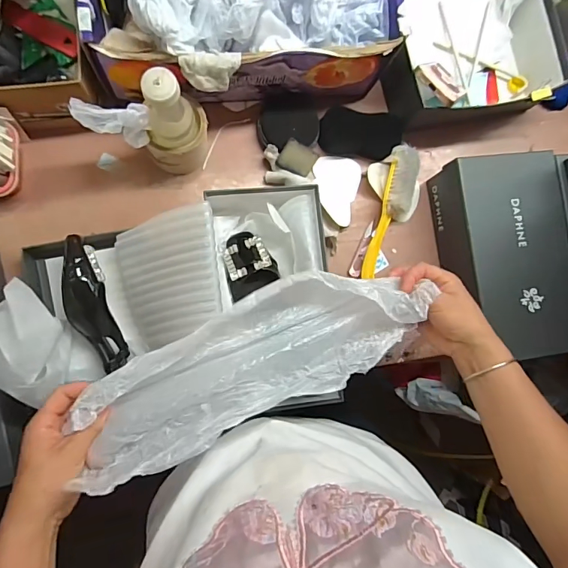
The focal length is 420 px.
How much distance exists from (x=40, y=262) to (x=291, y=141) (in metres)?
0.398

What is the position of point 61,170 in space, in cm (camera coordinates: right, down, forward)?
(-32.2, -16.4, 61.2)

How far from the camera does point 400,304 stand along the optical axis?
45.6cm

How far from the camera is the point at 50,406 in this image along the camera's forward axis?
16.03 inches

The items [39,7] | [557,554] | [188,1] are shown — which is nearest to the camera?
[557,554]

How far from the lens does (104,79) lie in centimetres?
54.8

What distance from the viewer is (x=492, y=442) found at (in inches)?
17.13

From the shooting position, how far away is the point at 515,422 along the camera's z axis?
0.417m

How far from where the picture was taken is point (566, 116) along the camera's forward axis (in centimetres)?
73.7

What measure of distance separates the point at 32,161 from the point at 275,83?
1.191 ft

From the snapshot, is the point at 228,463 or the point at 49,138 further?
the point at 49,138

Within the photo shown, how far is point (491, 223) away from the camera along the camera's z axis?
0.602m

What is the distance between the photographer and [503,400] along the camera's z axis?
42.9 centimetres

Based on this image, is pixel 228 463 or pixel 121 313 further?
pixel 121 313

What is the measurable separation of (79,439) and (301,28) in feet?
1.798

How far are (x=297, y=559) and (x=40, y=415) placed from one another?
0.278 metres

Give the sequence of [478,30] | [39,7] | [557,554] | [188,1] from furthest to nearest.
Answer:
[478,30] → [39,7] → [188,1] → [557,554]

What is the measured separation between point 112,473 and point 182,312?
21.7 centimetres

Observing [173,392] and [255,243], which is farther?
[255,243]

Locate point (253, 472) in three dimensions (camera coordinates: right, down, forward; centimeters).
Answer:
(-2.7, 16.6, 37.3)

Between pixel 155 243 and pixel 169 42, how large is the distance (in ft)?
0.797

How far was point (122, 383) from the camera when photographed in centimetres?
41.1

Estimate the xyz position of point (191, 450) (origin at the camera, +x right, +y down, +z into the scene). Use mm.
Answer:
(-88, 157, 401)
